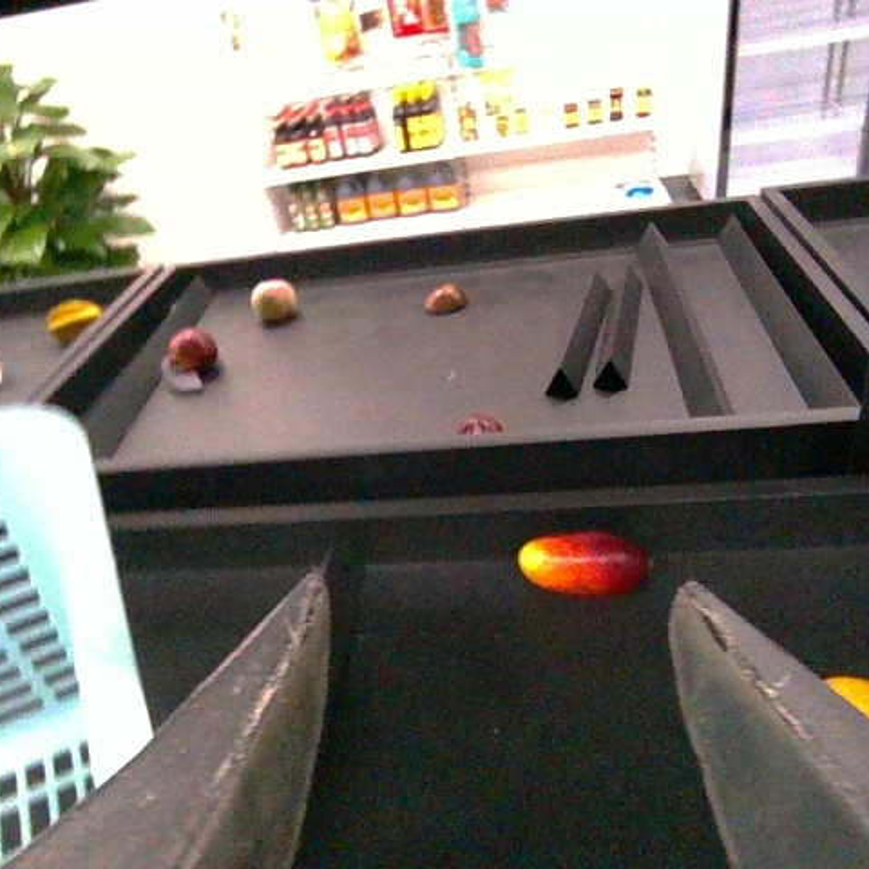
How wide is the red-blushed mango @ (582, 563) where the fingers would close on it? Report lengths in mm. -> Maybe 62 mm.
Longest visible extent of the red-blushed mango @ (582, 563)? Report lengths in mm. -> It comes to about 126 mm.
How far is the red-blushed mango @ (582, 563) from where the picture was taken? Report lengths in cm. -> Maybe 68.5 cm.
